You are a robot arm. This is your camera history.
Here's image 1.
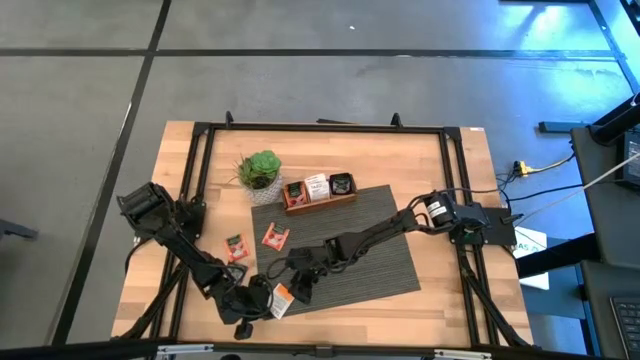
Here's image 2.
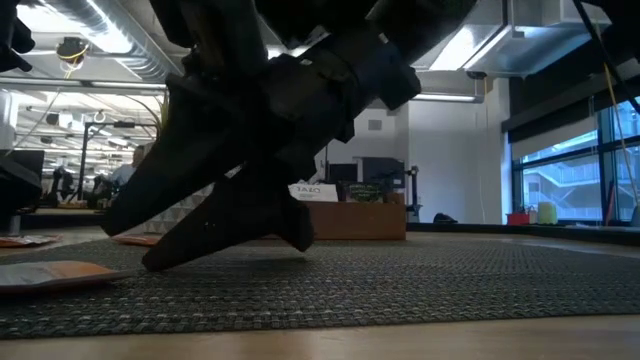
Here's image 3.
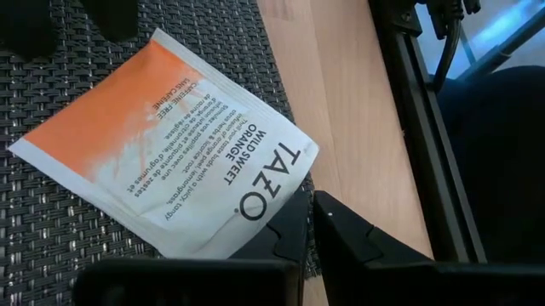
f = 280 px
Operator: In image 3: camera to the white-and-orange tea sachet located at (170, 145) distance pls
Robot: about 9.5 centimeters
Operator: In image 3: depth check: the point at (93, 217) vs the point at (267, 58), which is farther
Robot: the point at (267, 58)
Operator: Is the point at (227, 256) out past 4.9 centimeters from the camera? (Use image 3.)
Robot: yep
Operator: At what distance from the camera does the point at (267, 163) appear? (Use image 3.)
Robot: about 10.5 centimeters
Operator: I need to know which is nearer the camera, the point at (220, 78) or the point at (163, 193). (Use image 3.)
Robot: the point at (163, 193)
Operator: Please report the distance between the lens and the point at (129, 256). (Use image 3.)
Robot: about 8.0 centimeters
